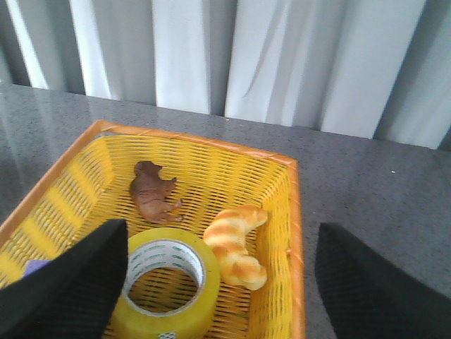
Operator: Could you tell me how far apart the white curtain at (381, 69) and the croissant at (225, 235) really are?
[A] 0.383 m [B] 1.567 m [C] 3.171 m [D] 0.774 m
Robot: A
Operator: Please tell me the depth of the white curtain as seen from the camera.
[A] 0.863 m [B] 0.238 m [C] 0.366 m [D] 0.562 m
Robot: D
